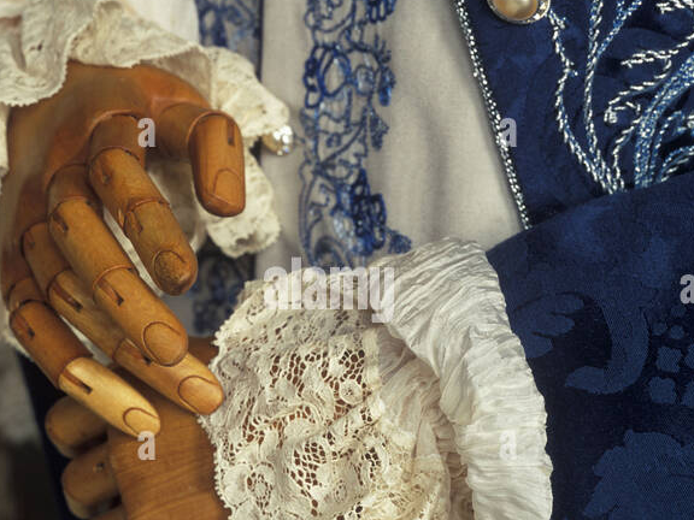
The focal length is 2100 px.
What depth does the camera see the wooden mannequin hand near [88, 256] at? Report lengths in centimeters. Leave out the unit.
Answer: 91.3
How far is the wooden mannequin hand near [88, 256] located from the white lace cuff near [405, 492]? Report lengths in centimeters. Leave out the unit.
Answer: 17.2
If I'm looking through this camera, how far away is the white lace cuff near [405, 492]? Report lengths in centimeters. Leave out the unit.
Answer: 90.5
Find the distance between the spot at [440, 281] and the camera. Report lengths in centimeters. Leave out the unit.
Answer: 90.3
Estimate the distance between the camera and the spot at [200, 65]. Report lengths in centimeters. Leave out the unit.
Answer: 102.0
